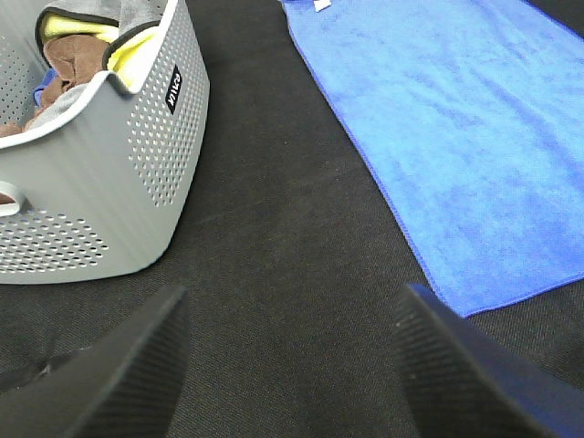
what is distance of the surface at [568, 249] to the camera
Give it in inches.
About 15.4 inches.
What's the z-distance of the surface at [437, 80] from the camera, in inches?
About 22.0 inches.
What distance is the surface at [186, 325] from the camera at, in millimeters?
About 117 millimeters.
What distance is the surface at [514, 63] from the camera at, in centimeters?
About 55.5 centimeters.
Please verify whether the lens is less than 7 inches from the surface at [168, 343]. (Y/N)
Y.
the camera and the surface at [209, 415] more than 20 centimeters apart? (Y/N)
Y.
